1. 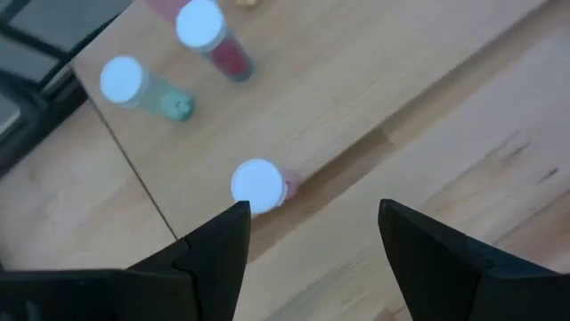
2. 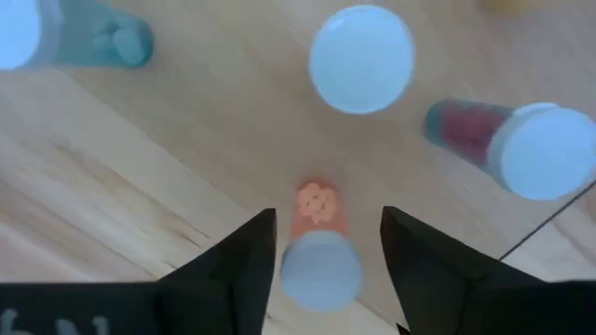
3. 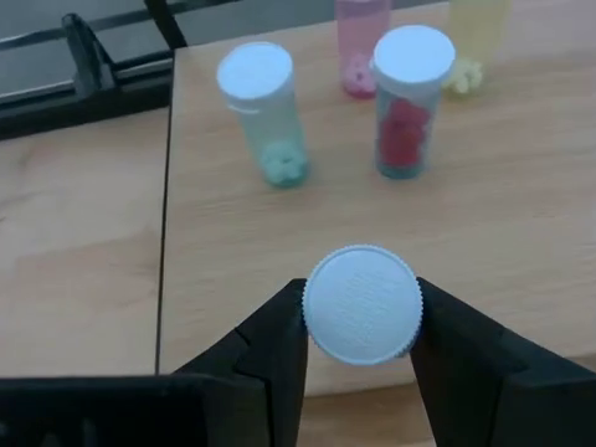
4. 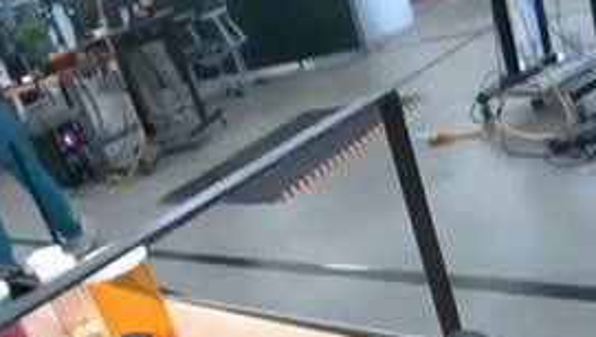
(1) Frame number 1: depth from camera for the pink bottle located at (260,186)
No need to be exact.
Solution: 14 cm
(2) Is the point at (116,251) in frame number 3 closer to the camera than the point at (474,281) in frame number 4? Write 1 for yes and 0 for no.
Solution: 1
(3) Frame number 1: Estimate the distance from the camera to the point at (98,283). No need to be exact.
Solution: 4 cm
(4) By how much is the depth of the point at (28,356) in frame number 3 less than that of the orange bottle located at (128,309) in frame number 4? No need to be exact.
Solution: 25 cm
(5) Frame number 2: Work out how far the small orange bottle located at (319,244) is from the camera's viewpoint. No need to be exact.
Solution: 9 cm
